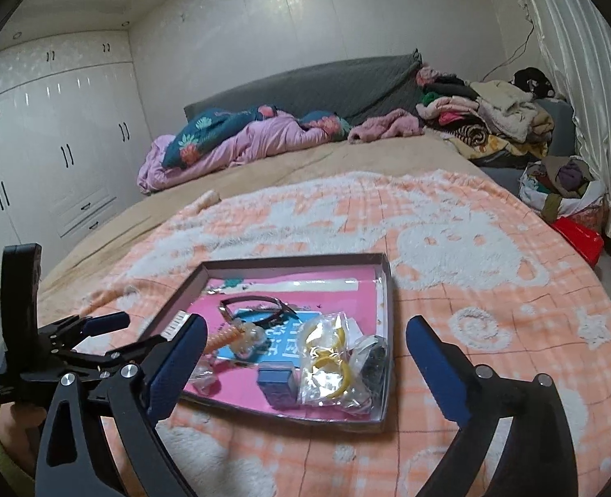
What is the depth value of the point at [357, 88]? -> 163.9 centimetres.
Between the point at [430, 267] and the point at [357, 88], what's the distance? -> 183.5 centimetres.
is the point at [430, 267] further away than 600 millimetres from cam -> No.
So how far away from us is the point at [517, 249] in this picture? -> 29.6 centimetres.
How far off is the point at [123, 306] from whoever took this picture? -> 40.5 centimetres.
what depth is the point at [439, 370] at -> 7.6 centimetres.
